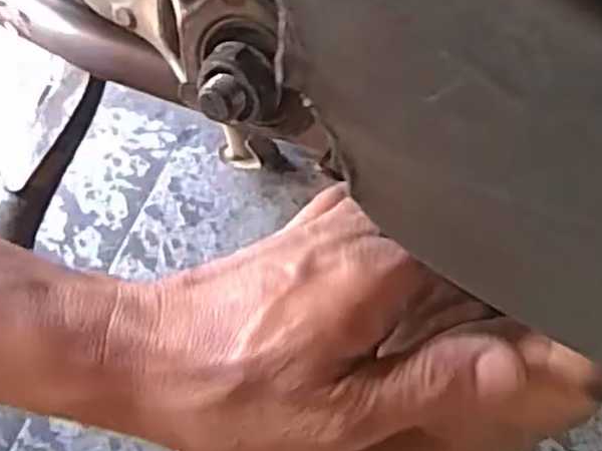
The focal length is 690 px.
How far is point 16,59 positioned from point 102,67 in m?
0.395

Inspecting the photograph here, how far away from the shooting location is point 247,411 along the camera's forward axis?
0.204 metres

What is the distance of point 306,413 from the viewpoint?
20.4 cm

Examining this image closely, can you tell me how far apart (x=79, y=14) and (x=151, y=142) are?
0.820 feet

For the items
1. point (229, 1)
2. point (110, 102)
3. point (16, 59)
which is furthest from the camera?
point (16, 59)

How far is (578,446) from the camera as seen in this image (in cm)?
38.5

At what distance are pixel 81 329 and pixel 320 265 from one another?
7.3 cm

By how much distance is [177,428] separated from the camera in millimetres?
207

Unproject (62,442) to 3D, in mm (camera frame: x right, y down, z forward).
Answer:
(-142, 132, 436)

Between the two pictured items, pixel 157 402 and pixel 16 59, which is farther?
pixel 16 59

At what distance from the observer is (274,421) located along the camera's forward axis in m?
0.204

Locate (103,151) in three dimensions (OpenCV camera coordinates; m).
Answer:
(-0.140, -0.052, 0.523)

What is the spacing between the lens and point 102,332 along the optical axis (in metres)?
0.213

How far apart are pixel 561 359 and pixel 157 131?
376 millimetres

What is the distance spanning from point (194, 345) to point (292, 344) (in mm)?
30

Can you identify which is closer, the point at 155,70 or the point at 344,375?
the point at 344,375

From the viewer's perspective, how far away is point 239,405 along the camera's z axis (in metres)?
0.205

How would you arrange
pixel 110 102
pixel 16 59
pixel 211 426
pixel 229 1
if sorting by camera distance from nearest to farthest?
pixel 229 1 < pixel 211 426 < pixel 110 102 < pixel 16 59

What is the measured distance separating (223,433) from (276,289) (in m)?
0.045

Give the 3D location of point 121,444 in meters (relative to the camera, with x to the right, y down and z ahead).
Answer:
(-0.107, 0.133, 0.430)

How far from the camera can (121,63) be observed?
27.8 cm

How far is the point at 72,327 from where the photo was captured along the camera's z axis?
211 millimetres

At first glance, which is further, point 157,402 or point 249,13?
point 157,402
